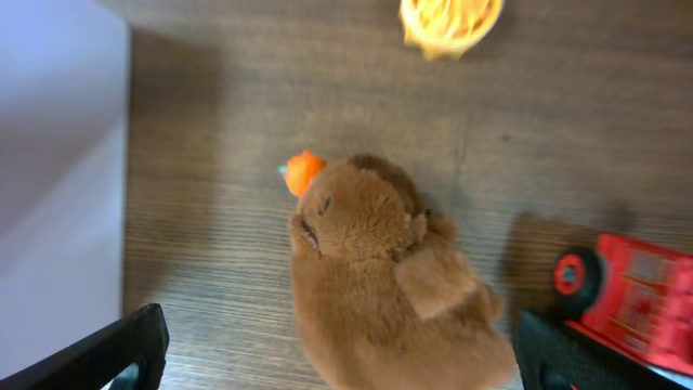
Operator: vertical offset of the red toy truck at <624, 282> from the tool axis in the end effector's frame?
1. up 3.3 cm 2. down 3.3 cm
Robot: 2
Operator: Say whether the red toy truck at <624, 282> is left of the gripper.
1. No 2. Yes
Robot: 1
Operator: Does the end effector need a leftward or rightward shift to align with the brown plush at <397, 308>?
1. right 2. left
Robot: 1
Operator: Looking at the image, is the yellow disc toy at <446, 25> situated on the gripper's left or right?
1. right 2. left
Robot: 1
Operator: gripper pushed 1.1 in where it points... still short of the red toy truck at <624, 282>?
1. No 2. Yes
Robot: 2
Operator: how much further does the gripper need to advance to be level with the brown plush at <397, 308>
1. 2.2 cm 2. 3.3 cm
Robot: 2
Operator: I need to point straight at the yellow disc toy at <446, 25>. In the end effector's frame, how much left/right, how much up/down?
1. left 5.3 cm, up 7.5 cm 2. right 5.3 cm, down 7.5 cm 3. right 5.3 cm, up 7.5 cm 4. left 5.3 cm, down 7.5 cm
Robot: 3
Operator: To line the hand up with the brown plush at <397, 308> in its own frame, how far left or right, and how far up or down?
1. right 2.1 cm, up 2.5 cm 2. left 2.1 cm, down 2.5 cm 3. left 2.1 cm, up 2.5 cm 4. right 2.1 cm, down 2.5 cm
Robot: 4
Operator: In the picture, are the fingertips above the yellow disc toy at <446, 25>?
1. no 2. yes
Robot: 1
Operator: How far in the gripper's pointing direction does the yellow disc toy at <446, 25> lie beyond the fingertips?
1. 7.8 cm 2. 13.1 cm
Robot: 2
